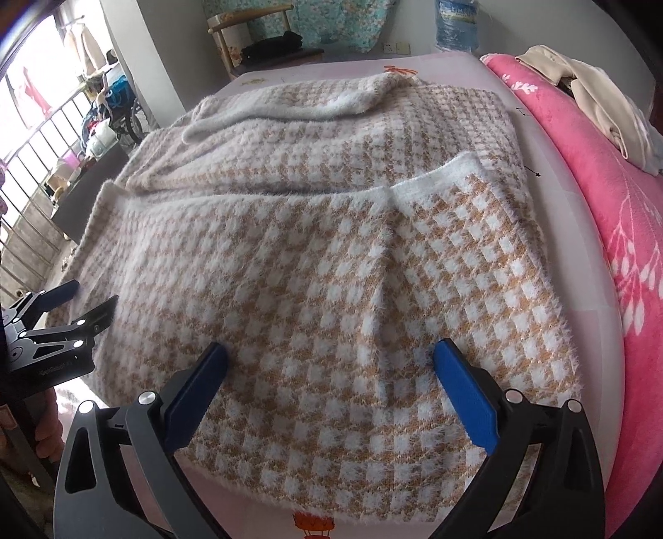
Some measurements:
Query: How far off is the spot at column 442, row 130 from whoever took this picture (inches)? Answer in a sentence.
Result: The distance from the camera to the spot at column 442, row 130 comes out to 6.4 in.
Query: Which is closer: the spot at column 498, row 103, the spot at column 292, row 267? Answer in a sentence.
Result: Measured from the camera, the closer of the spot at column 498, row 103 and the spot at column 292, row 267 is the spot at column 292, row 267.
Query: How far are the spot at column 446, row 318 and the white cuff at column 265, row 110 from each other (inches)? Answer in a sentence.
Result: The white cuff at column 265, row 110 lies at a distance from the spot at column 446, row 318 of about 8.6 in.
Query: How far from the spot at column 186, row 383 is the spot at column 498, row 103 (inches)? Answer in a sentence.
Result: The real-world distance between the spot at column 498, row 103 and the spot at column 186, row 383 is approximately 12.8 in.
